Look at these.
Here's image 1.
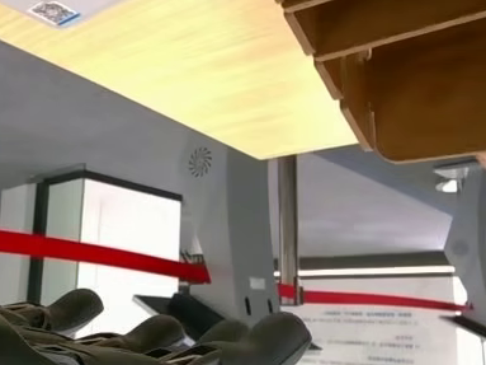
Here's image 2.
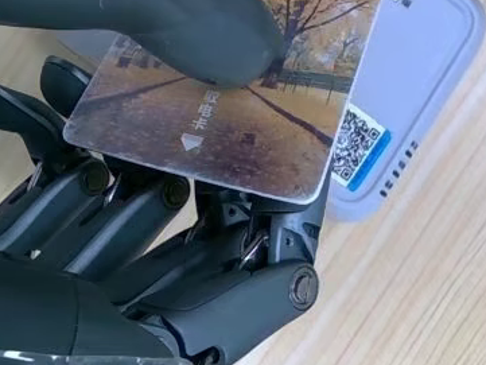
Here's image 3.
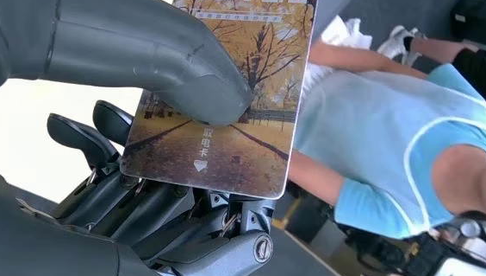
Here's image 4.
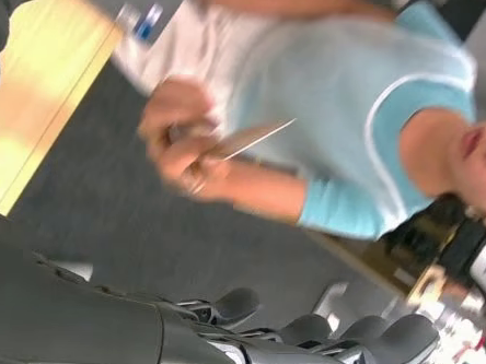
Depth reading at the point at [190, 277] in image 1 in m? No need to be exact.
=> 1.5 meters
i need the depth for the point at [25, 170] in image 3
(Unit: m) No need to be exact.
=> 0.4 meters
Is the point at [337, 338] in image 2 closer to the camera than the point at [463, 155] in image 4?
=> Yes
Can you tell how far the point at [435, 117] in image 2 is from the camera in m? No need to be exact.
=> 0.2 meters
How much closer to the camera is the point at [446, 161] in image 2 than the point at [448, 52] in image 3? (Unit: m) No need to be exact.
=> 2.0 meters
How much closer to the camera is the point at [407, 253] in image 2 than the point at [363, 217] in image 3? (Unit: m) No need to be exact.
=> 0.6 meters
